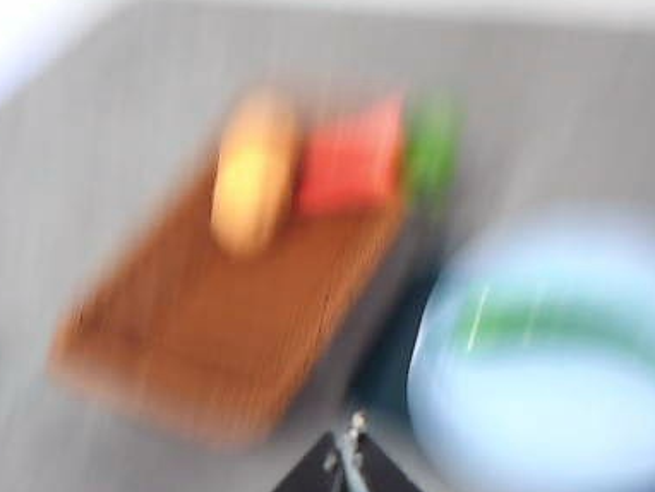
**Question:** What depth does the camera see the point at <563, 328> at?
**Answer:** 0.516 metres

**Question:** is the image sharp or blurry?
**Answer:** it's very blurry, like the camera was moving.

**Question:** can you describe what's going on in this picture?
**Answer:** a brown tray-like container sits on a grey surface, with a yellow-orange rounded object, a red blocky one and something green at its far end. to the right is a pale blue round dish with a green object in it. the dark tips of a gripper show at the bottom edge.

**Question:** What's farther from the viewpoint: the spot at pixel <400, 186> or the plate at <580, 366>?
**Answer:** the spot at pixel <400, 186>

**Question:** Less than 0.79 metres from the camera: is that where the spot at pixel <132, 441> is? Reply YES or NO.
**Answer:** YES

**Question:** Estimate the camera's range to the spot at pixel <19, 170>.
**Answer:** 0.819 metres

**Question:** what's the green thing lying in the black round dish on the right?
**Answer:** the round dish is actually pale blue, and the green thing in it is too blurry to identify.

